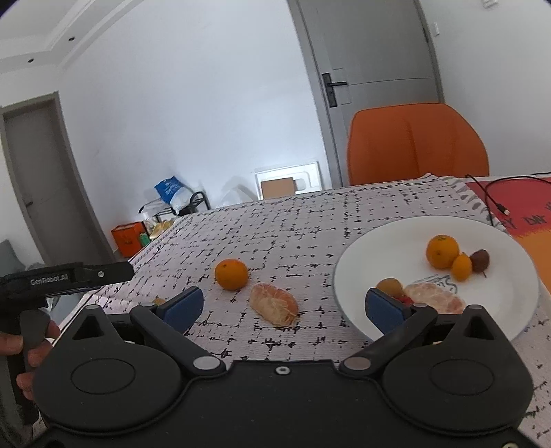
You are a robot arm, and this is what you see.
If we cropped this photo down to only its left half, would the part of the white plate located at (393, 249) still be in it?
no
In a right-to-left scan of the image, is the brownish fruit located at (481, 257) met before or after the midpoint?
before
